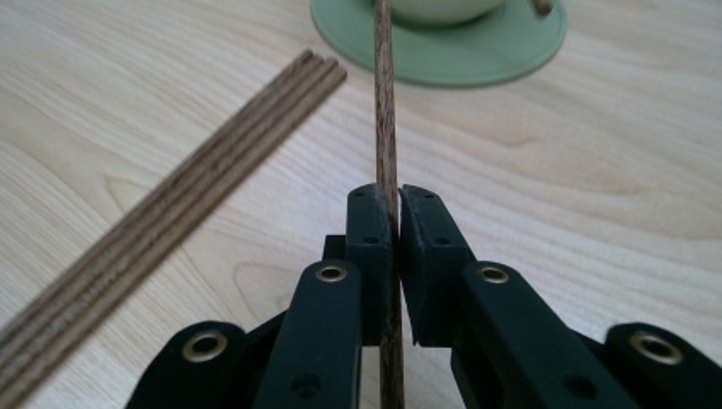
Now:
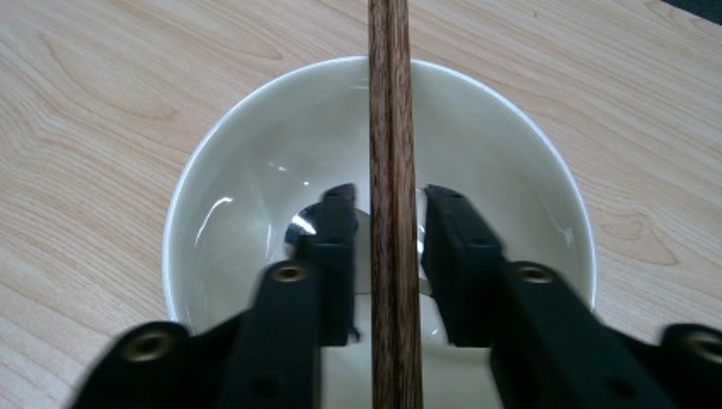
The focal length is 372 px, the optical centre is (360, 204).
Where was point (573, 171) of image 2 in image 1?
out of view
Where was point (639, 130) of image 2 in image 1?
out of view
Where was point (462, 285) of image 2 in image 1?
on the gripper
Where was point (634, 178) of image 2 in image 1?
out of view
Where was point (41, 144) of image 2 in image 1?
out of view
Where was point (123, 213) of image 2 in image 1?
out of view
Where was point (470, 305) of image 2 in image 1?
on the gripper
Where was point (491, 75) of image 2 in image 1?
out of view
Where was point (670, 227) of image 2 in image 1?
out of view
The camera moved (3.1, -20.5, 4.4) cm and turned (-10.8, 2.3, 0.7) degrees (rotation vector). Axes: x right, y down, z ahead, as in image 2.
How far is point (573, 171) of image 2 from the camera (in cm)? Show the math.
Same point in image 1: out of view, so can't triangulate
Estimated depth ≈ 19.4 cm
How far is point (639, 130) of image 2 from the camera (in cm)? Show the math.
Same point in image 1: out of view, so can't triangulate
Estimated depth ≈ 20.6 cm
